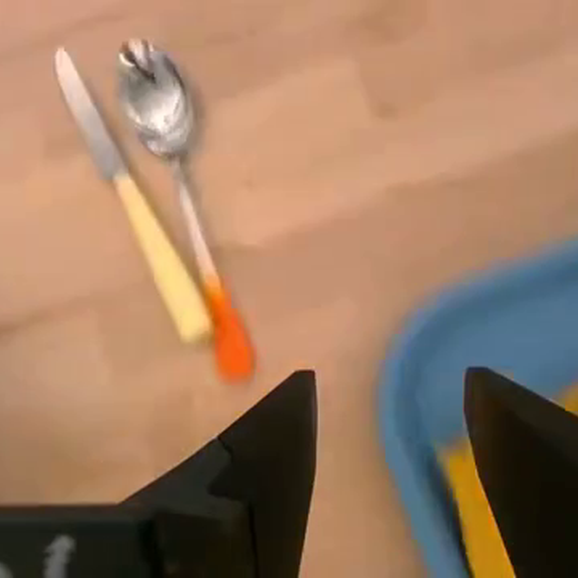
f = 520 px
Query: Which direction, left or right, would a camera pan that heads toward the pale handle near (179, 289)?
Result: left
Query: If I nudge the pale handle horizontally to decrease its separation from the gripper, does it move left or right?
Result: right
